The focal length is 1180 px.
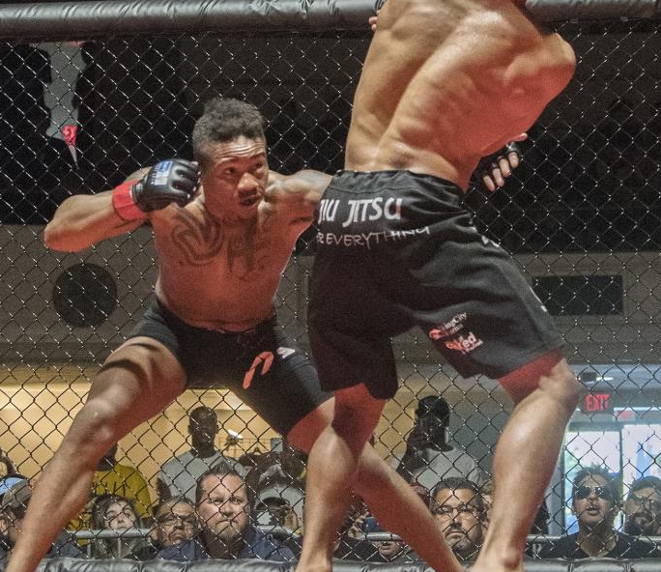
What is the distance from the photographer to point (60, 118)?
535 centimetres

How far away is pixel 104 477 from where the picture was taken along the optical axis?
4.80 m

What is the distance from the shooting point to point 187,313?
233 cm

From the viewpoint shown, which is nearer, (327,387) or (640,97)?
(327,387)

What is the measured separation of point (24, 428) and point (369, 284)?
8464 millimetres

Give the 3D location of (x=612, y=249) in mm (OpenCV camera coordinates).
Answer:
(1818, -234, 7684)

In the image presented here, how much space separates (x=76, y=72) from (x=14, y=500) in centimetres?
139

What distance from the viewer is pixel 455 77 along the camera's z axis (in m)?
1.84

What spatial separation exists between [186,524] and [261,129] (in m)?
1.89

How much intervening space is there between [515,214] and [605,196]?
0.59 m

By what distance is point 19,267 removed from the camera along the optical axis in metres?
7.69

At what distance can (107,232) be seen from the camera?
2.15 meters

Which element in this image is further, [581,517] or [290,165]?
[290,165]

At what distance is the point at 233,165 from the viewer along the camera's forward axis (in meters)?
2.18

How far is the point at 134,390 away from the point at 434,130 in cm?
76

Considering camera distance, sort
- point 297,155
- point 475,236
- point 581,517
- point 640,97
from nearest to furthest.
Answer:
point 475,236 → point 581,517 → point 297,155 → point 640,97

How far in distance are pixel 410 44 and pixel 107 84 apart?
5936 mm

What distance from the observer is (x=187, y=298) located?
2.32 meters

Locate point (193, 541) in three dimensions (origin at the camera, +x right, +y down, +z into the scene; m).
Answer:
(-0.36, 0.67, 3.11)

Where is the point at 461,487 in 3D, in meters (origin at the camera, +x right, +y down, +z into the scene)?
(0.38, 0.59, 3.49)

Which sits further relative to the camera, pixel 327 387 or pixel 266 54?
pixel 266 54

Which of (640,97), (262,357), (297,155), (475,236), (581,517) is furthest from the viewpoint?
(640,97)

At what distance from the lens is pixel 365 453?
2.19m
